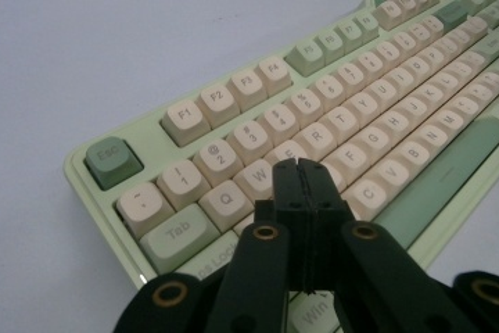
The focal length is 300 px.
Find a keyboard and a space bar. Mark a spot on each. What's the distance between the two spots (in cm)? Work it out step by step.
Keyboard: pixel (406, 97), depth ≈ 18.0 cm
Space bar: pixel (412, 210), depth ≈ 13.7 cm
Offset in the image plane ≈ 6.4 cm
Depth offset = 18.0 - 13.7 = 4.3 cm
Total distance = √(offset in the image plane² + depth offset²) = √(6.4² + 4.3²) = 7.7 cm
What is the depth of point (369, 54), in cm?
18.7
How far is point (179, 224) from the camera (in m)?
0.12
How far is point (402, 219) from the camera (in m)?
0.13
